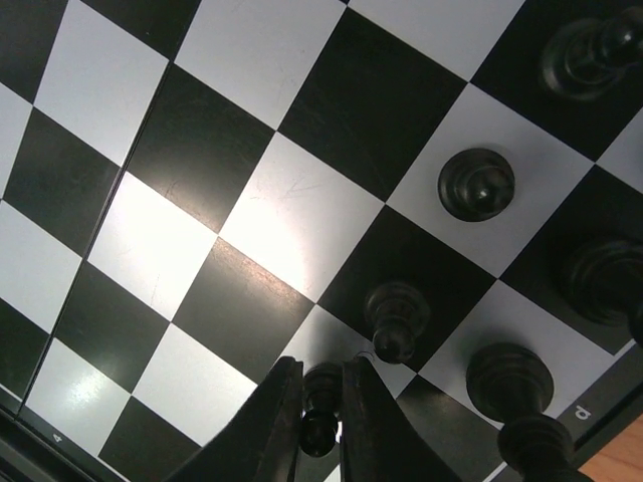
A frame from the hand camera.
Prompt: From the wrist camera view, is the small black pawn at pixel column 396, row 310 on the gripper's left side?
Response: No.

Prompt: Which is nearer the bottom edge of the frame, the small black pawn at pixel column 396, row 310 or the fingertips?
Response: The fingertips.

